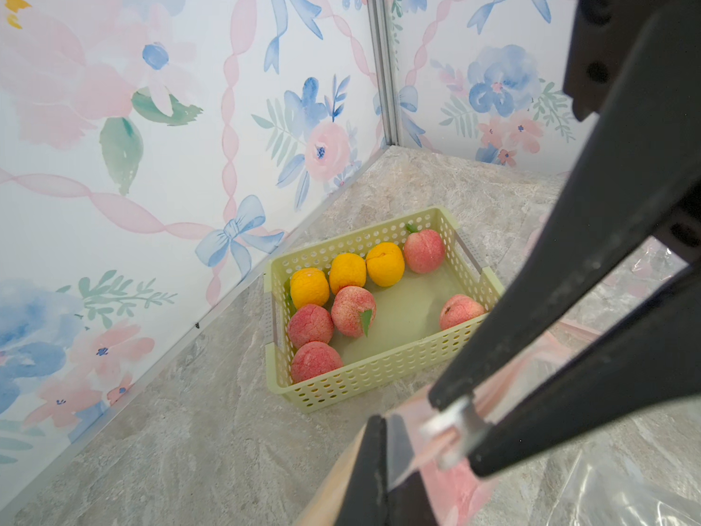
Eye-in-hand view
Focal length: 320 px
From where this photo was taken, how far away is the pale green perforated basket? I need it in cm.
About 35.8 centimeters.
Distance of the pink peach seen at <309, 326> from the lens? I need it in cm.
About 42.4 centimeters.
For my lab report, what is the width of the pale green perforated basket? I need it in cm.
About 29.2 centimeters.
